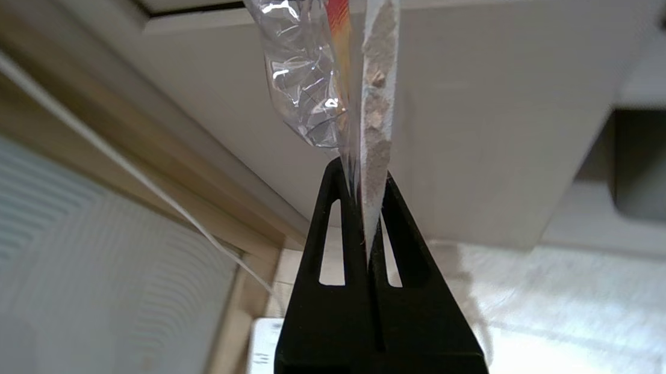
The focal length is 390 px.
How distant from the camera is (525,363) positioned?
607 millimetres

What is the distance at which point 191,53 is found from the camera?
304mm

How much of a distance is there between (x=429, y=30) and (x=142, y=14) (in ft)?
0.688

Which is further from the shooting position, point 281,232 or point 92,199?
point 281,232

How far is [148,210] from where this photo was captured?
0.507 meters

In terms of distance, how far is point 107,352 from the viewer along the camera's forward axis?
1.516 feet

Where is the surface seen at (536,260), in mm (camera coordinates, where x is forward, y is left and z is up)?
(651, -332, -120)

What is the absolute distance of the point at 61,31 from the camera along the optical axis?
296mm

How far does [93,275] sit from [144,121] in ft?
0.632

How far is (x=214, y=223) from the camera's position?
600 mm

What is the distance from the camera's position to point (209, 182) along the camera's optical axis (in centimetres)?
51.1

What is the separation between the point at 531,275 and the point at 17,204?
696 millimetres

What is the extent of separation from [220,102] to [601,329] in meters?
0.624

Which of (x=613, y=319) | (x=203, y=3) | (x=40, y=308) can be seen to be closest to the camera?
(x=203, y=3)

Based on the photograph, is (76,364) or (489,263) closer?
(76,364)

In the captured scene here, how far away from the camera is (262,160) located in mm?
508

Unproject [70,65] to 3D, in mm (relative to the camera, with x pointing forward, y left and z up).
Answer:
(322, 222, 103)
